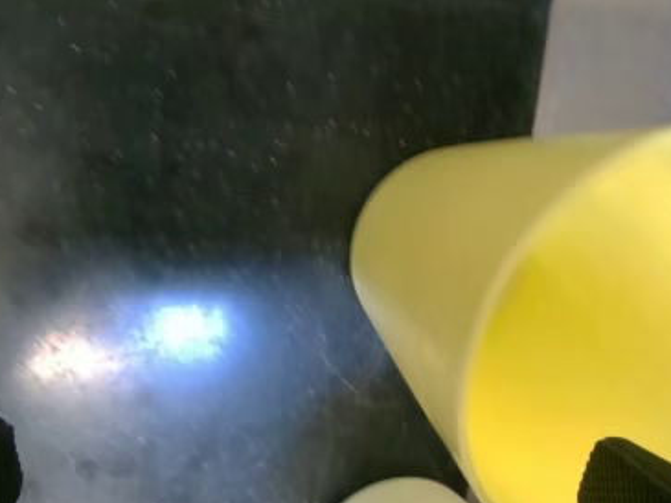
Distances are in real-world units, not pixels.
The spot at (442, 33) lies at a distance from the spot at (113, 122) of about 9 cm.
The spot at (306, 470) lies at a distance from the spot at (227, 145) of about 10 cm.
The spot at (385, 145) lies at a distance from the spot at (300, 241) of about 4 cm.
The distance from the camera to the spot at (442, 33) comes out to 17 cm.
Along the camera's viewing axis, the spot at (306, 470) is 18 cm out.
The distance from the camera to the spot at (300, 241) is 16 cm.
